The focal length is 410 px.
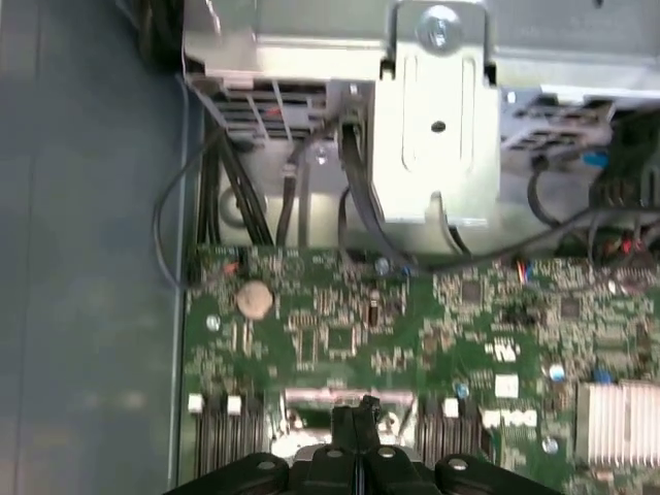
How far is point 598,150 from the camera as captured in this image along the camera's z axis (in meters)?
0.222

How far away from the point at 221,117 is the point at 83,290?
0.109m

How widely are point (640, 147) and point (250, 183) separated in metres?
0.193

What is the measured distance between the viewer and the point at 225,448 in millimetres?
228

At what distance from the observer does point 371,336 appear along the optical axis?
9.20 inches

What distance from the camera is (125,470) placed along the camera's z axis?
0.566ft

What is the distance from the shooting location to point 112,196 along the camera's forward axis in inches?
6.11

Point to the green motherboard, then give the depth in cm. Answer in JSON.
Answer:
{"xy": [340, 330], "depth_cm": 23.3}

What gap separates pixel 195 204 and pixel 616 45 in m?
0.217

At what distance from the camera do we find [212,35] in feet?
0.506

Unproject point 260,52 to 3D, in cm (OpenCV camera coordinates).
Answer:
(-2.6, -7.7, 15.5)

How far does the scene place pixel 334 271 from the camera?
0.234 metres

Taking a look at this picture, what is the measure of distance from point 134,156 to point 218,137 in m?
0.072

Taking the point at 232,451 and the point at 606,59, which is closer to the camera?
the point at 606,59

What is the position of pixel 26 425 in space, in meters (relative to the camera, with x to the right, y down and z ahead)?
(-0.084, 0.048, 0.113)

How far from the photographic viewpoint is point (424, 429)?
0.756ft

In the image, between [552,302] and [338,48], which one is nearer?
[338,48]

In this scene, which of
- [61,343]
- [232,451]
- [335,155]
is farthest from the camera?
[335,155]
